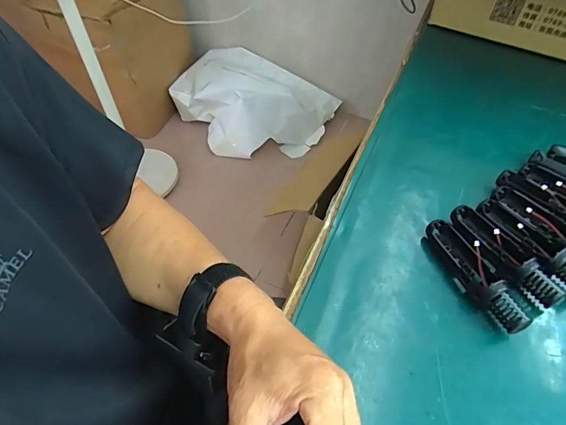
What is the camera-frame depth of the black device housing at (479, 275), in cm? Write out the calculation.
Edge pixels: (426, 226), (523, 329)
Actual span across the view ≈ 13.4 cm
Span in the image = √((523 - 426)² + (329 - 226)²) = 141 px
Focal length ≈ 390 px
Depth = focal length × actual span / span in the image = 390 × 13.4 / 141 = 37.1 cm
